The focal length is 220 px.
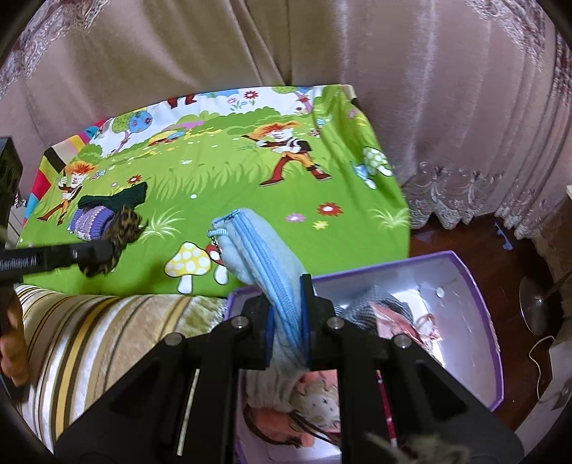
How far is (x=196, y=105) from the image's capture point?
0.589m

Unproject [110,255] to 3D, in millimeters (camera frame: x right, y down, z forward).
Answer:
(-147, 28, 135)

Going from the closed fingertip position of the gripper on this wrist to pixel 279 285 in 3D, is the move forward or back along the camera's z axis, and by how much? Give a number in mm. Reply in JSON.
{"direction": "back", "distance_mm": 39}

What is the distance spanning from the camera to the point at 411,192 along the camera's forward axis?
0.829m

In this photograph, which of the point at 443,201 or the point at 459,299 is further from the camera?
the point at 443,201

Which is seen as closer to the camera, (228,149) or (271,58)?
(228,149)

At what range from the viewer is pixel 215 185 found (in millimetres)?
354

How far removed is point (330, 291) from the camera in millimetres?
256

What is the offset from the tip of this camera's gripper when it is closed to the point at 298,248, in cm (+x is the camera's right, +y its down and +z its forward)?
(1.1, -0.4, 13.9)

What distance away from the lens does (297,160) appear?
1.316ft

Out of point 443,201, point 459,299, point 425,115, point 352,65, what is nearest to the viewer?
point 459,299

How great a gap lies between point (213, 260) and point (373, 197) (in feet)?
0.804

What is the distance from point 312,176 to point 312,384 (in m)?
0.309

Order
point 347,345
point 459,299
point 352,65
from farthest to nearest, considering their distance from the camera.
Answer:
point 352,65 > point 459,299 > point 347,345

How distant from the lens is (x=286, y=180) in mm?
360

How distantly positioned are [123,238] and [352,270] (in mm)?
232

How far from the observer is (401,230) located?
0.926ft

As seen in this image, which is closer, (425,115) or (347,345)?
(347,345)

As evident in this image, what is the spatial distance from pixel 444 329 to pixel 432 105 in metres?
0.651

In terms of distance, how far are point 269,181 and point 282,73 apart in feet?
1.517

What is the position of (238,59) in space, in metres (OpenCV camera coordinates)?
(-0.150, -0.480, 0.507)

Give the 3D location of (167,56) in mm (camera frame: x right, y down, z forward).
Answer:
(-356, -485, 431)

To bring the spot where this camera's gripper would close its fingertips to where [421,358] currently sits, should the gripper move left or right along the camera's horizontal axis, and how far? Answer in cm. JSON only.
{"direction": "right", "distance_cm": 4.3}

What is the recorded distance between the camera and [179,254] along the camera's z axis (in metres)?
0.260

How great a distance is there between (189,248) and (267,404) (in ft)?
0.702

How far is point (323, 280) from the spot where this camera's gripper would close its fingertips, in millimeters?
116

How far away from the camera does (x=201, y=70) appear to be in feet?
1.674
